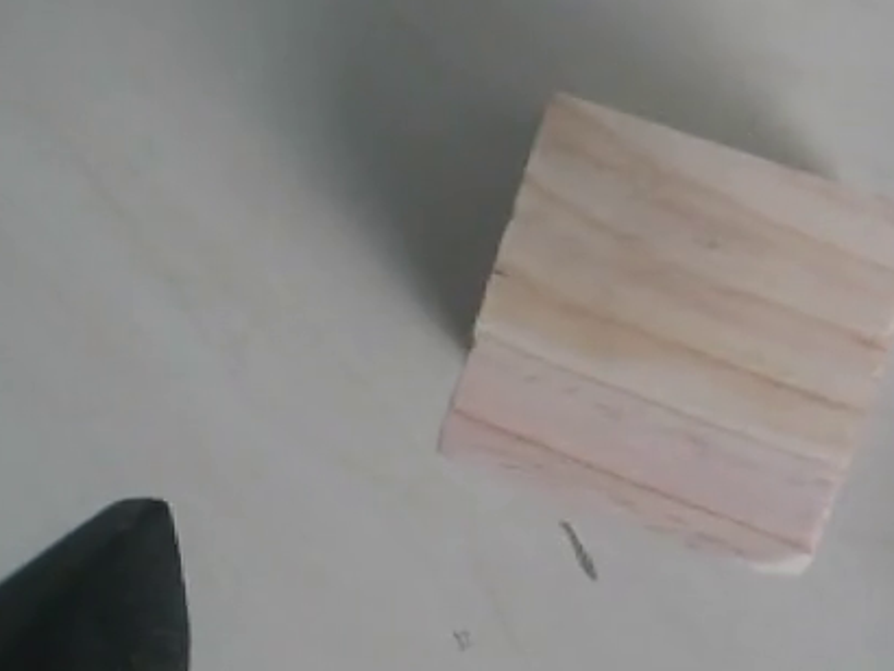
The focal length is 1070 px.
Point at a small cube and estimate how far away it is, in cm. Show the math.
Position in the image: (694, 299)
Endpoints: (494, 273), (872, 399)
Apparent size = √((872 - 494)² + (399 - 273)²) = 398 px
Actual size ≈ 6.1 cm
Depth = focal length × actual size / apparent size = 1070 × 6.1 / 398 = 16.4 cm
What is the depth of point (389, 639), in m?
0.236
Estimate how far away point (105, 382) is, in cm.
24.2
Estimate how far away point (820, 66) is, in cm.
22.0
